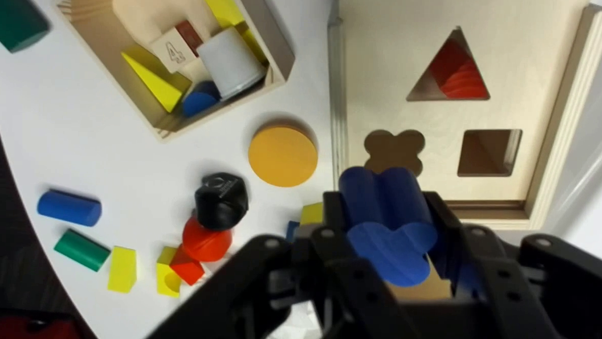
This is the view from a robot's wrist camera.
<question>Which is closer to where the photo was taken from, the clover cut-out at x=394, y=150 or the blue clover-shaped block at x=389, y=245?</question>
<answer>the blue clover-shaped block</answer>
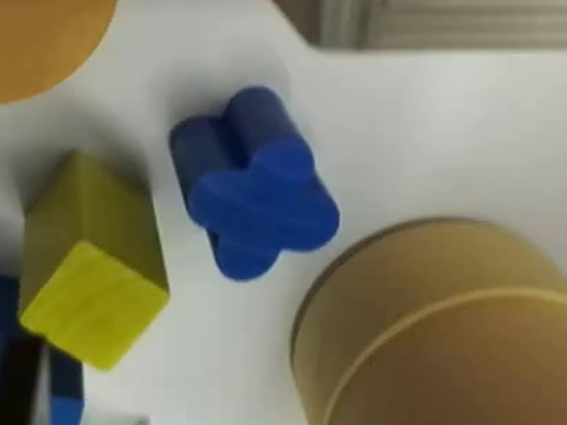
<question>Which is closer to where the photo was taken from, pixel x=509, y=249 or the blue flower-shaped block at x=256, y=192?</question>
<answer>the blue flower-shaped block at x=256, y=192</answer>
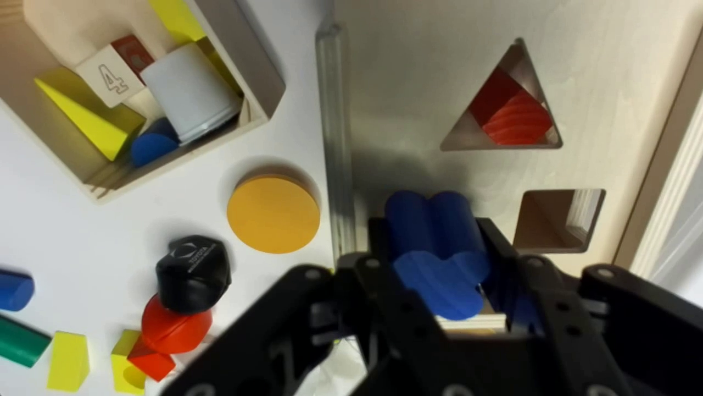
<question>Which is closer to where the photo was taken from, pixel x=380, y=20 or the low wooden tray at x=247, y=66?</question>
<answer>pixel x=380, y=20</answer>
